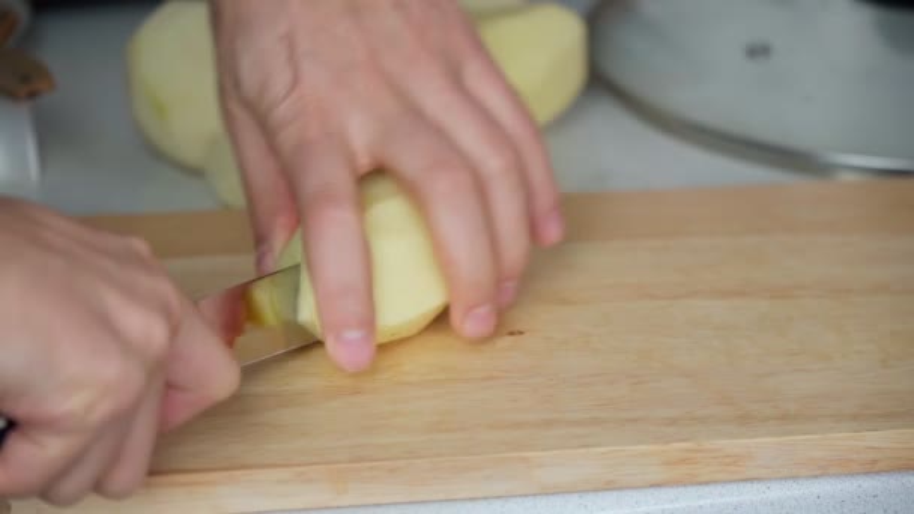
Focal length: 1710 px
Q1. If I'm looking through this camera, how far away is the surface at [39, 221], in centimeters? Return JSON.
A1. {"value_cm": 49.5}

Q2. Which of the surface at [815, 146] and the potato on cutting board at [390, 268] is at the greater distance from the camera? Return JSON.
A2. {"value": "surface at [815, 146]"}

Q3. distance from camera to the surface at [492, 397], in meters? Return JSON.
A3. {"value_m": 0.578}

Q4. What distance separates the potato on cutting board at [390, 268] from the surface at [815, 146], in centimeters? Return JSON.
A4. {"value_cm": 23.8}

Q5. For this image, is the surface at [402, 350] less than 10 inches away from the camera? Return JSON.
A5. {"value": false}

